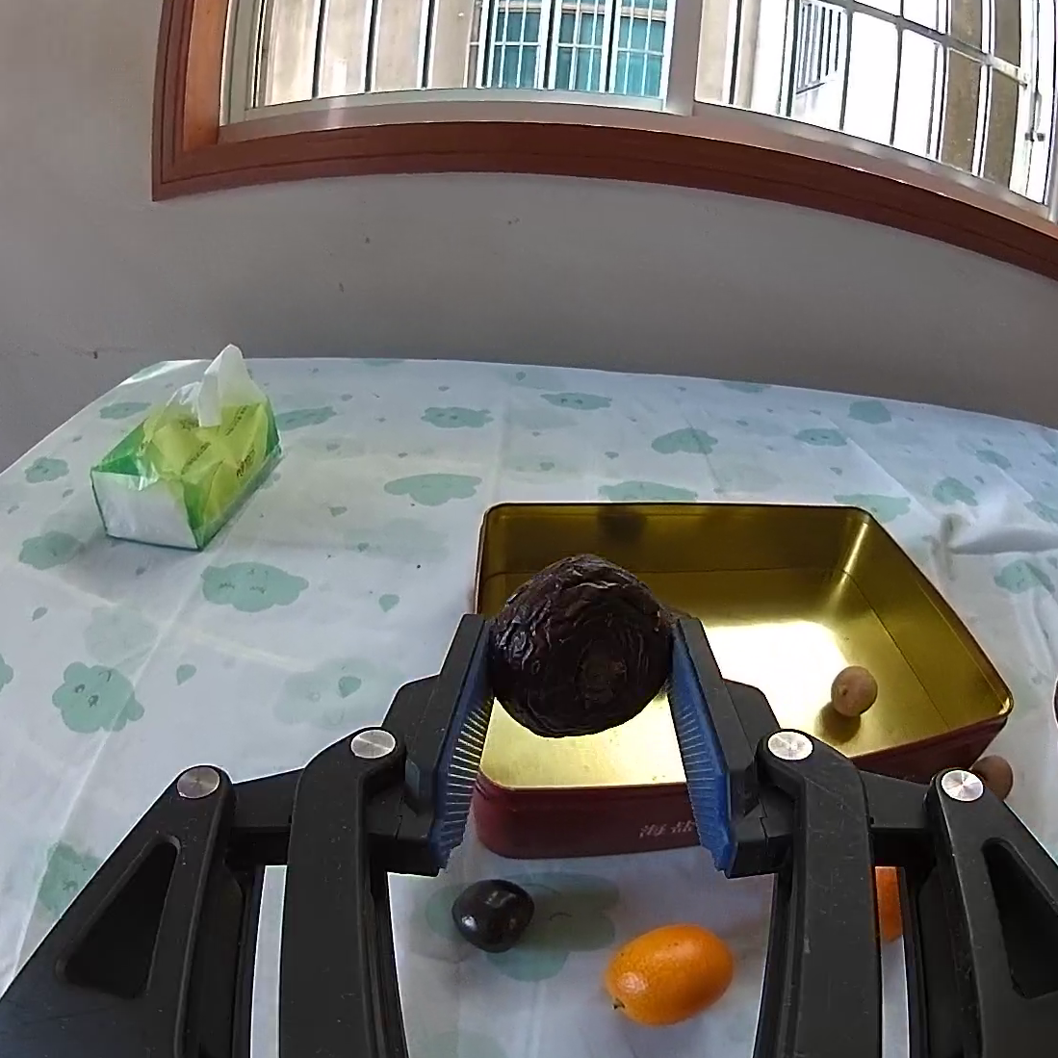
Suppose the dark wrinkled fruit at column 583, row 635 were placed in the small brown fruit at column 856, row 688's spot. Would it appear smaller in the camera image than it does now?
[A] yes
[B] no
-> [A]
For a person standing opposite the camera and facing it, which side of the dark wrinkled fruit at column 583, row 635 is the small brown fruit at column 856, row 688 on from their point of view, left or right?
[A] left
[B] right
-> [A]
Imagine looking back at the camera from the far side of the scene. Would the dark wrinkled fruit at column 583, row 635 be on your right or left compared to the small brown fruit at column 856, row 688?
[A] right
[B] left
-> [A]
